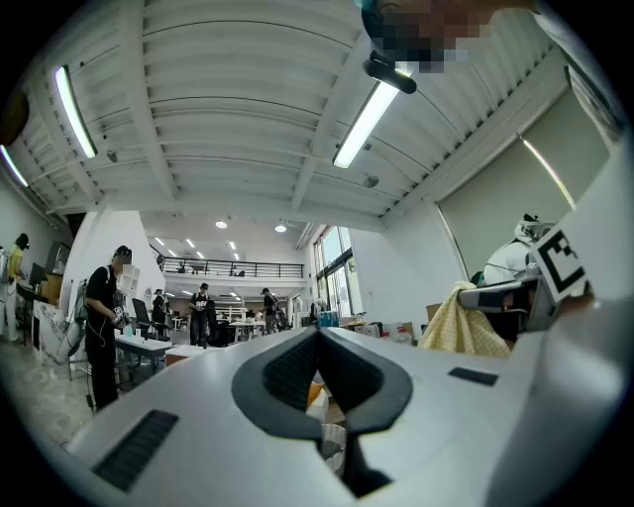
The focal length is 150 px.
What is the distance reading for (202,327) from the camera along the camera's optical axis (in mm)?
2854

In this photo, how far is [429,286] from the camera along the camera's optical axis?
81.79 inches

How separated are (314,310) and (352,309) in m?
2.061

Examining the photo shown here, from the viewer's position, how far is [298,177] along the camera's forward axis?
1.949 meters

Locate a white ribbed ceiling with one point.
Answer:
(239, 120)

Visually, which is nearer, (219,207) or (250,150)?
(250,150)

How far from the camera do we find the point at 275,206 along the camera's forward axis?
228.0cm

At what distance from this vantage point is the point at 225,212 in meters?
2.070

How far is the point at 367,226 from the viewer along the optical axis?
2.896 meters

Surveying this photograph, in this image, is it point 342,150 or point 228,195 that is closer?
point 342,150

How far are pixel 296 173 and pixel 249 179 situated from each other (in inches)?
26.79

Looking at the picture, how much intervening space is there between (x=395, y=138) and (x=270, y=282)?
6.340 m

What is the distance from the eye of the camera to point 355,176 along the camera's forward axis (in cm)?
202.8

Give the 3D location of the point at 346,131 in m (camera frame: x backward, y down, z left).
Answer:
(-1.386, -1.367, -0.346)

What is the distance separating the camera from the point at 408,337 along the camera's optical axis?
196.6 cm

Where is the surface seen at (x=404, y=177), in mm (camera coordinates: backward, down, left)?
(-2062, -1219, -1445)

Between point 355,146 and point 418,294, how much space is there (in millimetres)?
2467

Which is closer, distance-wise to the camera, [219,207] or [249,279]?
[219,207]
